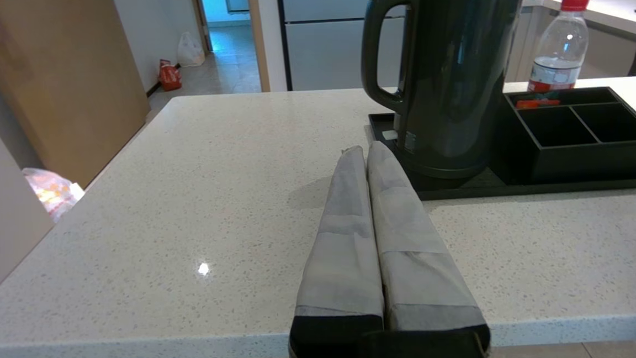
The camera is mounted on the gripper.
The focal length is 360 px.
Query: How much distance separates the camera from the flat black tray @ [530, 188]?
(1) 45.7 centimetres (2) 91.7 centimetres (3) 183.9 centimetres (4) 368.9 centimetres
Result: 1
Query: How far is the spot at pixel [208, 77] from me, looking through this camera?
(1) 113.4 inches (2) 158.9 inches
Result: 2
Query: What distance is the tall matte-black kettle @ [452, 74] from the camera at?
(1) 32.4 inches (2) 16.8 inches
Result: 2
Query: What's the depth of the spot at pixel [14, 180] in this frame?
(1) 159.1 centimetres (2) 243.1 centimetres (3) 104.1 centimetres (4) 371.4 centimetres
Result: 1
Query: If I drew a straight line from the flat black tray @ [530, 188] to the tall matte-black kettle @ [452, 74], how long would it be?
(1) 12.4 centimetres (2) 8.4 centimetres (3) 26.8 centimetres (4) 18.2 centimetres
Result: 4
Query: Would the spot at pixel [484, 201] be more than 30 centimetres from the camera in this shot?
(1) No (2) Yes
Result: 2
